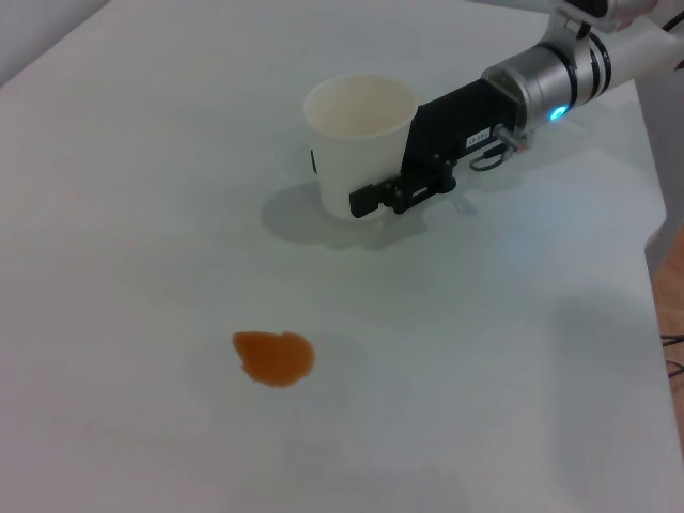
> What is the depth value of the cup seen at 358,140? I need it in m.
about 0.405m
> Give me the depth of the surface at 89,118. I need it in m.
about 0.570m
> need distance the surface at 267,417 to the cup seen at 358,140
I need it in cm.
about 17.6cm
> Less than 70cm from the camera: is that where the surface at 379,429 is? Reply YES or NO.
YES
